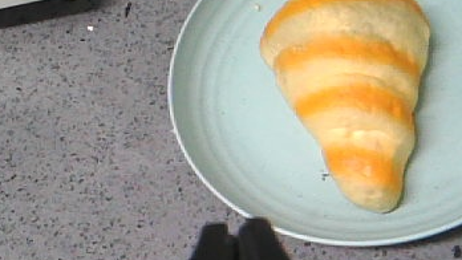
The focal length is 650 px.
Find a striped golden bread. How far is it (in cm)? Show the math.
Position in the image: (343, 47)
Edges: (297, 115), (428, 38)
Size in pixels = √((428 - 297)² + (115 - 38)²) = 152 px
True size ≈ 7.3 cm
Depth = focal length · true size / size in pixels = 650 · 7.3 / 152 = 31.2 cm
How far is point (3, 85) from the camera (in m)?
0.415
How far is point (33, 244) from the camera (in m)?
0.346
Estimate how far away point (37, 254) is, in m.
0.343
